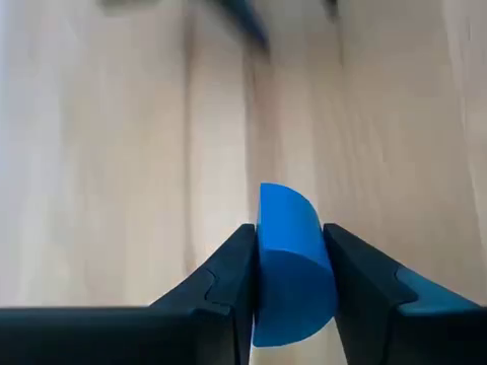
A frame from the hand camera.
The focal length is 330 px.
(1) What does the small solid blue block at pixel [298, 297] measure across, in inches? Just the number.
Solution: 0.7
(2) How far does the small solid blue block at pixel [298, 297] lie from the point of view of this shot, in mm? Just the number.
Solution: 83
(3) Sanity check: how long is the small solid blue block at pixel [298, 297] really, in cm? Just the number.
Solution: 4.6
